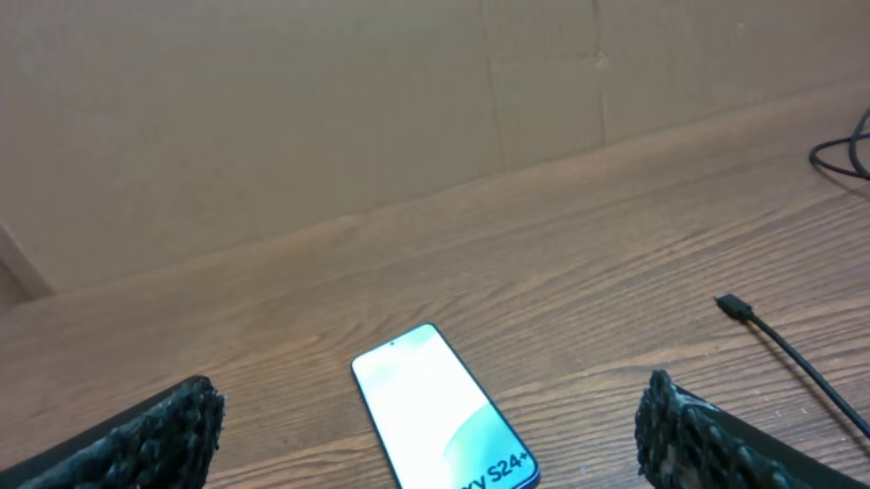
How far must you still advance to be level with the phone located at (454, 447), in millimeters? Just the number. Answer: 113
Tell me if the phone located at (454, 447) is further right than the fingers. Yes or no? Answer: Yes
